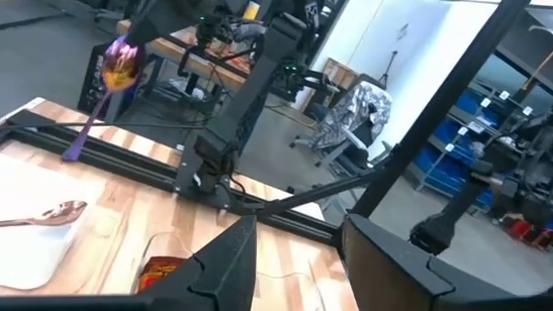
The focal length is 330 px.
Distance from the fingertips to the iridescent spoon at pixel 115,66: thirty-four centimetres.
